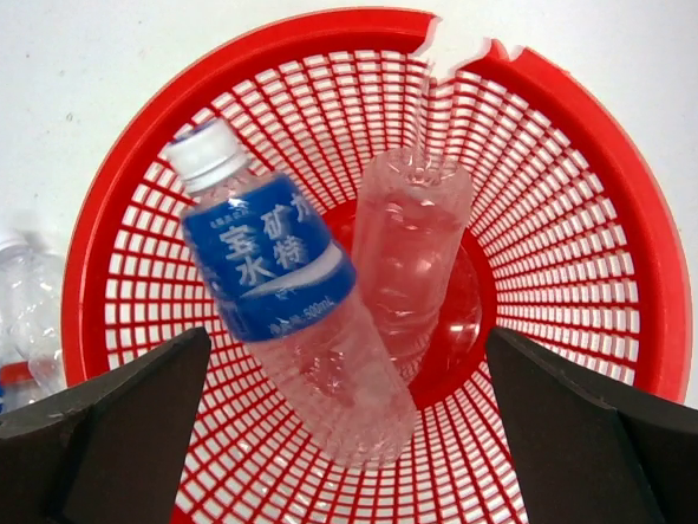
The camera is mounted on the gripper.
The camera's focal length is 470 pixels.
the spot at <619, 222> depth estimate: 0.191 m
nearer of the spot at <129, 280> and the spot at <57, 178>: the spot at <129, 280>
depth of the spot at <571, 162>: 0.202 m
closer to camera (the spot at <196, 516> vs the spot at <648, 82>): the spot at <196, 516>
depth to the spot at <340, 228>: 0.360 m
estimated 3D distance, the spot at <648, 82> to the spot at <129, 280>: 0.427 m
